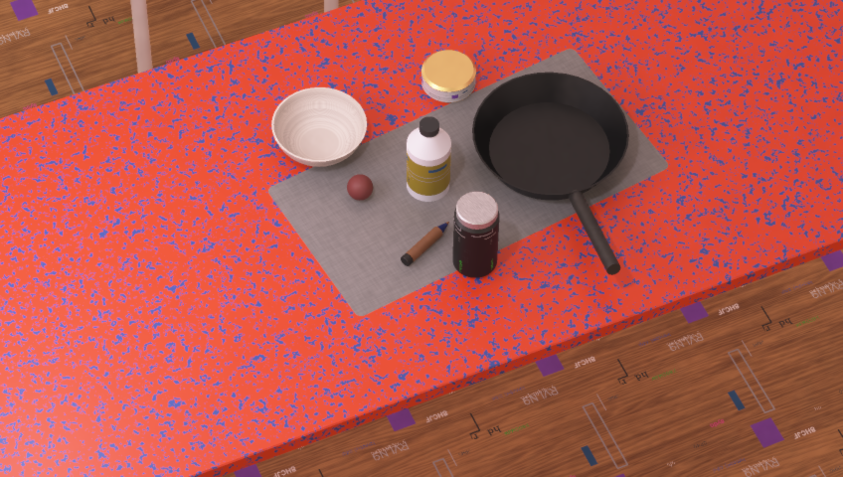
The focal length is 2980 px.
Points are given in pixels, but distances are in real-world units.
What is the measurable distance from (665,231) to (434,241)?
0.350 metres

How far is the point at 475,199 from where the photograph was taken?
4.363 m

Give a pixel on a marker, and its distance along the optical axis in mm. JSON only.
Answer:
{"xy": [423, 244], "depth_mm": 4462}

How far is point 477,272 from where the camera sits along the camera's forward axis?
14.532ft

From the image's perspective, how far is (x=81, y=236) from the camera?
4.486 meters

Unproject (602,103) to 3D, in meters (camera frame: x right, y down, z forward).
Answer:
(0.280, -0.208, 4.609)

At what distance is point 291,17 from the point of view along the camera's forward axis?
5862mm

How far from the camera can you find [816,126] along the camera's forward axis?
15.178 ft

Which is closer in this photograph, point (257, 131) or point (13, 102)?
point (257, 131)

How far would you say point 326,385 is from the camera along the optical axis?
4331 millimetres

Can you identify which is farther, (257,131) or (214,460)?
(257,131)

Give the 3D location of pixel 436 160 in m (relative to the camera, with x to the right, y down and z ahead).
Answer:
(0.023, -0.117, 4.453)

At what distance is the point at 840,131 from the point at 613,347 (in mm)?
913

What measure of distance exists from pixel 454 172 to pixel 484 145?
0.063 metres

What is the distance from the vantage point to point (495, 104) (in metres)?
4.609

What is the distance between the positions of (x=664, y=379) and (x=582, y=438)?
19.9 cm

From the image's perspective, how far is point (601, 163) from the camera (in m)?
4.573

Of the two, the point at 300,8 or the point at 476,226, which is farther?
the point at 300,8

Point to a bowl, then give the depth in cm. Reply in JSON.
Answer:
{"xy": [319, 126], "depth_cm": 461.0}
